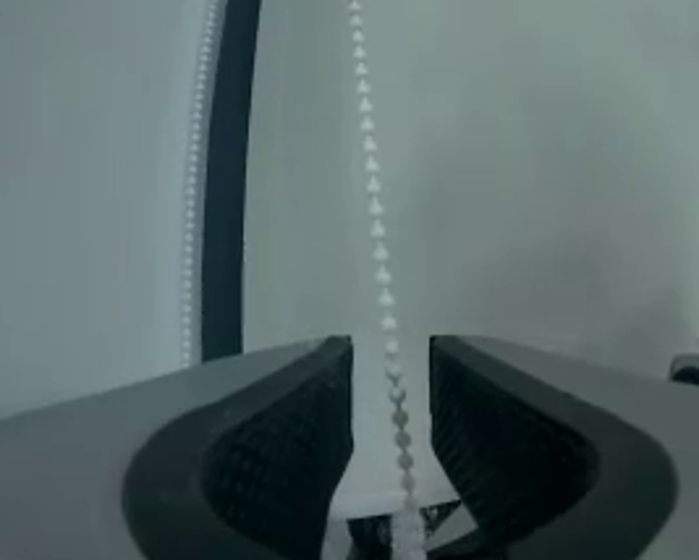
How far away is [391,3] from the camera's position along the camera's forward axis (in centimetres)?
22.7

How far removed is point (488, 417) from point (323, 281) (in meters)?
0.162

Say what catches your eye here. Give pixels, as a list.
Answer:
- bead chain (357, 66)

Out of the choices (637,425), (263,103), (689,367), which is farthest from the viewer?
(263,103)

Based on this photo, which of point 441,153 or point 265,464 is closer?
point 265,464

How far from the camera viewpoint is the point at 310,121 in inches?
9.01

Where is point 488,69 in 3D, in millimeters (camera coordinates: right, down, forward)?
(97, -141, 233)

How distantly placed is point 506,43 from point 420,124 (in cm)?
9.6

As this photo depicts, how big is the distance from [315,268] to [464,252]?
91 millimetres

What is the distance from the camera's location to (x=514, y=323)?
239 mm

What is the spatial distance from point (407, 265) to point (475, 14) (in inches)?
7.43

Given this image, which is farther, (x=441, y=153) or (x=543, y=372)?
(x=441, y=153)

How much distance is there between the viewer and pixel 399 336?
24.0 centimetres

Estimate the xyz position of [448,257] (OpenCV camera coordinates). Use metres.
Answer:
(0.060, -0.012, 0.239)

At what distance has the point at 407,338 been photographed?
240 millimetres

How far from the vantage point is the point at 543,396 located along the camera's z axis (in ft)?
0.224

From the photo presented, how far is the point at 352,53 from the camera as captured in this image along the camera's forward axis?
22.8cm

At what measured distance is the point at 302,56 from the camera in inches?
8.86
